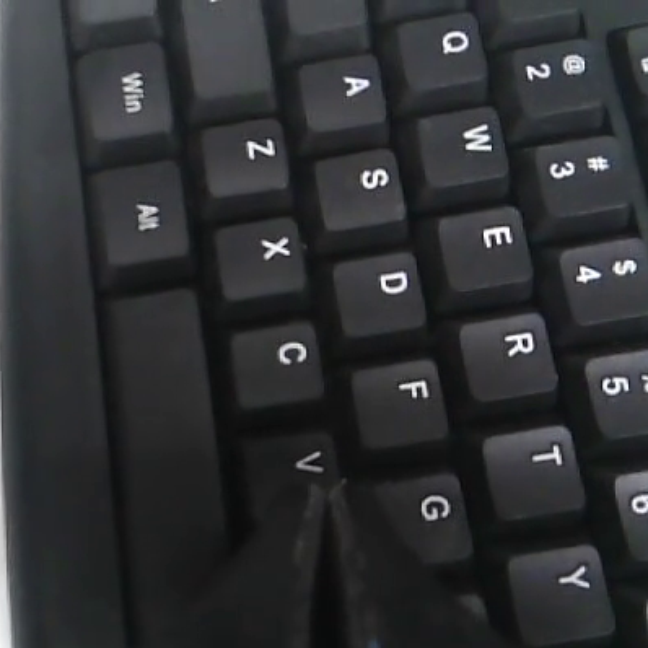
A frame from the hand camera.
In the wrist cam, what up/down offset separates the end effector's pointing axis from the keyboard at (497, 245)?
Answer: Up 0.044 m.
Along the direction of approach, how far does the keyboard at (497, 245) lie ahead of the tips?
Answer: About 0.034 m.
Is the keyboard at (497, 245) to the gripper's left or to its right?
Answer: Right.
